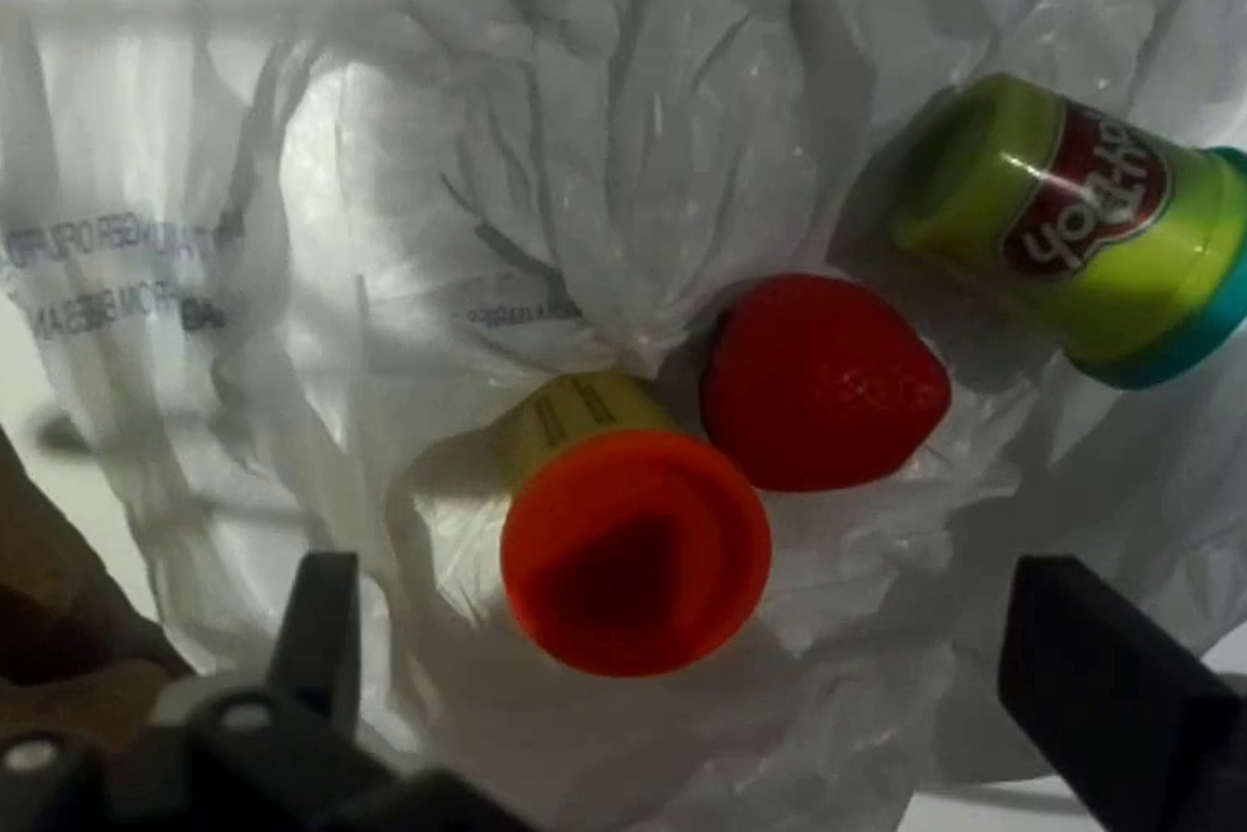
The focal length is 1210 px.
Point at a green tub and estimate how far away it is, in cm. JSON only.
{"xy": [1046, 207], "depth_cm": 22.3}
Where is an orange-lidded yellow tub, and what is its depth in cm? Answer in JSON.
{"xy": [637, 553], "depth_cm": 22.9}
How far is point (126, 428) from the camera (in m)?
0.213
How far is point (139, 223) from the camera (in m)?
0.211
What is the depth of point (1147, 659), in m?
0.128
